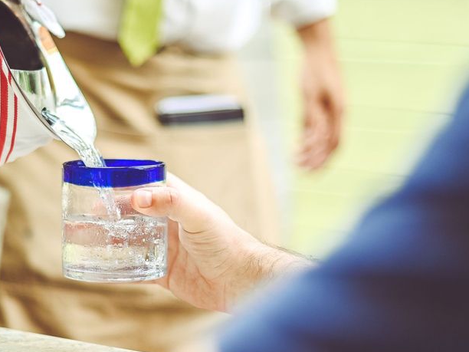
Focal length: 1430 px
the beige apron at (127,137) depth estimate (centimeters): 174.8
